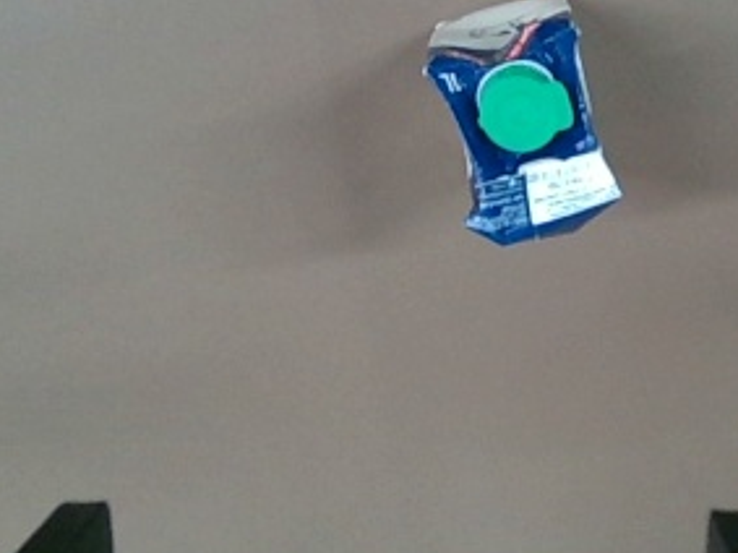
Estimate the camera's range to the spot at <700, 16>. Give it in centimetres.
53.2 centimetres

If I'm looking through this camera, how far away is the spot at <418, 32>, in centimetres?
55.7 centimetres

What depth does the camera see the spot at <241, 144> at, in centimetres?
59.3 centimetres

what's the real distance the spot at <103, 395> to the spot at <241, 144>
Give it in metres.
0.187 metres

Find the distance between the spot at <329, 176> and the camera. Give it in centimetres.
59.2 centimetres

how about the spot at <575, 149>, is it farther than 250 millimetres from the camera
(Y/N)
Y

